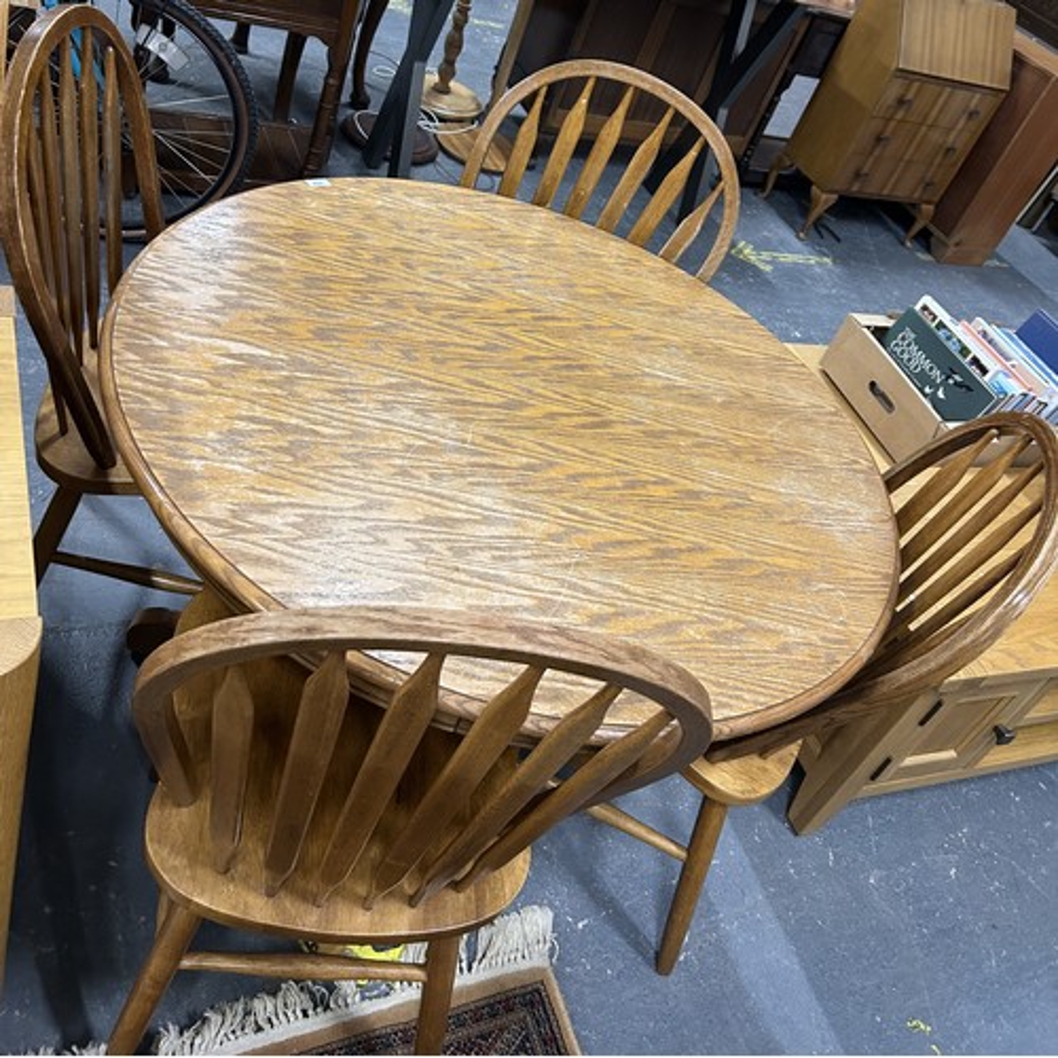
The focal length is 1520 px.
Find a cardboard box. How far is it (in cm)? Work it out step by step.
Location: (879, 386)
Edge pixels: (841, 326), (919, 447)
Apparent size = sqrt((919 - 841)^2 + (447 - 326)^2) = 144 px
True size: about 23.4 cm
Depth = focal length * true size / apparent size = 1520 * 23.4 / 144 = 247.0 cm
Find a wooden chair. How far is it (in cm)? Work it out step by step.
Location: (602, 157)
Edge pixels: (496, 102), (737, 212)
Apparent size = sqrt((737 - 496)^2 + (212 - 102)^2) = 265 px
True size: about 39.3 cm
Depth = focal length * true size / apparent size = 1520 * 39.3 / 265 = 225.4 cm
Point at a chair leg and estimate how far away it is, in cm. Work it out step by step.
Location: (690, 881)
Edge pixels: (663, 972), (716, 803)
Apparent size = sqrt((716 - 663)^2 + (972 - 803)^2) = 177 px
True size: about 22.7 cm
Depth = focal length * true size / apparent size = 1520 * 22.7 / 177 = 194.9 cm
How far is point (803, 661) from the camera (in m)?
1.597
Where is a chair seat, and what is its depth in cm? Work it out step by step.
Location: (299, 891)
Edge pixels: (176, 705), (464, 929)
Apparent size = sqrt((464 - 176)^2 + (929 - 705)^2) = 365 px
True size: about 36.5 cm
Depth = focal length * true size / apparent size = 1520 * 36.5 / 365 = 152.0 cm
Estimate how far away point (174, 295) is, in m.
1.727
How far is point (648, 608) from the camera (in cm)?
157.9
